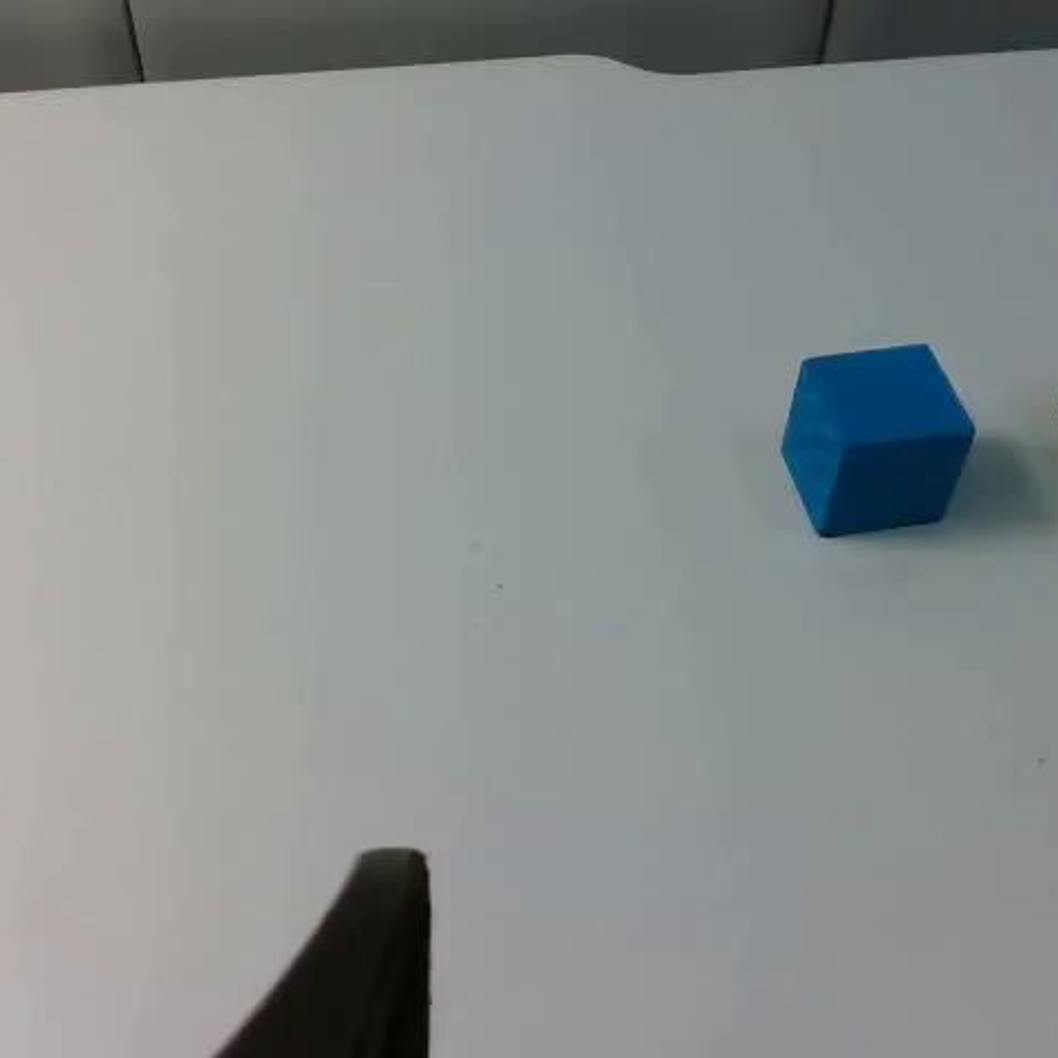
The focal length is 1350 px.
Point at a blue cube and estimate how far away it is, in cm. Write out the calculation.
Position in the image: (876, 439)
Opposite edges: (782, 452), (972, 426)
Span in pixels = sqrt((972 - 782)**2 + (452 - 426)**2) = 192 px
Physical span ~ 7.6 cm
Depth = focal length * physical span / span in pixels = 1350 * 7.6 / 192 = 53.4 cm
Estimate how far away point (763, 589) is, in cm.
51.0
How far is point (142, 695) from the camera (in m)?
0.48
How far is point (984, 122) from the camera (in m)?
0.72
